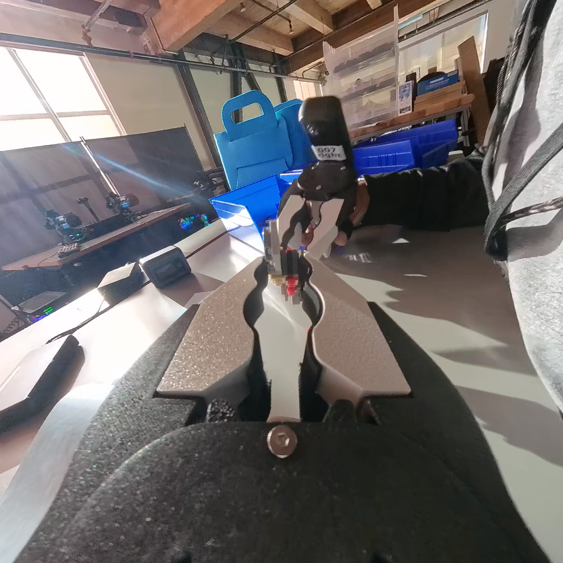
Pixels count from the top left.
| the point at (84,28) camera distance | 3.00m. |
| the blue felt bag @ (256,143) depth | 0.76m. |
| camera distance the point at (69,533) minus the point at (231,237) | -0.61m. |
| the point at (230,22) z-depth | 4.49m. |
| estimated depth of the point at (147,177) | 3.89m. |
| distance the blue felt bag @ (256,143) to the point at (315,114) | 0.59m. |
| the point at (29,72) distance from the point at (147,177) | 1.57m. |
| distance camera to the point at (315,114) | 0.25m. |
